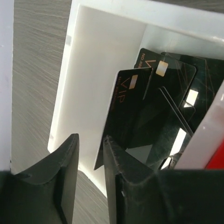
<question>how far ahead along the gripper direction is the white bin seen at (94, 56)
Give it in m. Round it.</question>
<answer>0.06</answer>
